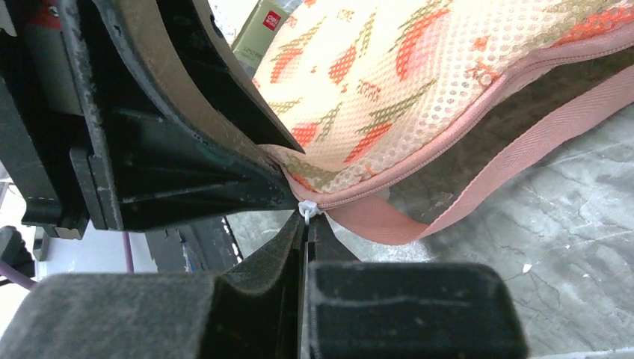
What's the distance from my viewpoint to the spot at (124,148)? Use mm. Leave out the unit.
106
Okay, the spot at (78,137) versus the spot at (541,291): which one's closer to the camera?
spot at (78,137)
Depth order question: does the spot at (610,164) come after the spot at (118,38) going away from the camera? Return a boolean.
True
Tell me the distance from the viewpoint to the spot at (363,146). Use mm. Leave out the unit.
142
